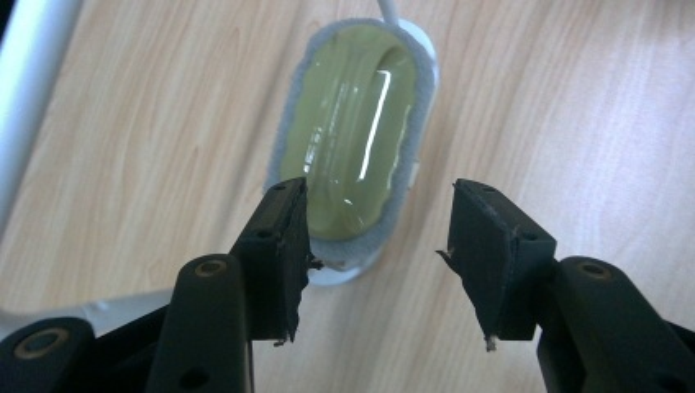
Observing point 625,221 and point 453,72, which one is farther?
point 453,72

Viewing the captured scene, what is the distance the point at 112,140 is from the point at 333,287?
0.228m

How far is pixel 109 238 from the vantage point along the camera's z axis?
29.0 cm

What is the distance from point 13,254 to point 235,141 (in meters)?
0.241

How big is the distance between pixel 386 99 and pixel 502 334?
11.9cm

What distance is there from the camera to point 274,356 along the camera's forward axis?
24.5 centimetres

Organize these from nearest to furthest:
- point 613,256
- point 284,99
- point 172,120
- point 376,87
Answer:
point 376,87 → point 613,256 → point 284,99 → point 172,120

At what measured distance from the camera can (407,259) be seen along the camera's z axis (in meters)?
0.227

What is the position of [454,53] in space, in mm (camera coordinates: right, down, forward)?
(70, -94, 230)

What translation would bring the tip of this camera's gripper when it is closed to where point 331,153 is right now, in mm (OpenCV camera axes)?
(-17, -23, 57)

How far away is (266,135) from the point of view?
0.260m

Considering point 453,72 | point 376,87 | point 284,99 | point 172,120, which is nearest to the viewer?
point 376,87

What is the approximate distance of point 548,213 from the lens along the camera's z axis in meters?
0.207

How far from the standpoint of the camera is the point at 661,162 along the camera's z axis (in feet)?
0.636

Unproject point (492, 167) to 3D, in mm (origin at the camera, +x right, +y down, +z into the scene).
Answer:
(89, -18, 217)

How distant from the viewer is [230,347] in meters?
0.053

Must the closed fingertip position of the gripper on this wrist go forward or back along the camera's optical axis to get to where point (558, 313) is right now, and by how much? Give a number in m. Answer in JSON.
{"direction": "back", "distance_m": 0.044}

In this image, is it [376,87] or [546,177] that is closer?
[376,87]

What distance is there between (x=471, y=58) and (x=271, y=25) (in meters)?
0.149

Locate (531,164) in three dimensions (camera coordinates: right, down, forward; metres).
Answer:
(0.110, -0.019, 0.211)

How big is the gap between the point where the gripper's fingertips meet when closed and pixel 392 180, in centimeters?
5.8

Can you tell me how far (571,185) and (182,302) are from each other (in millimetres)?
214

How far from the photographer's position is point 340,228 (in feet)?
0.545

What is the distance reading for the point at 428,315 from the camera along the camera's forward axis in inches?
8.66

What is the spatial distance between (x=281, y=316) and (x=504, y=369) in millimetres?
180

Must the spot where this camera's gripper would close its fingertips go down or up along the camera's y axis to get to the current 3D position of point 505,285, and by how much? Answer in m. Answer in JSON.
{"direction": "down", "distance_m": 0.017}

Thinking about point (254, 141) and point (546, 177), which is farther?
point (254, 141)
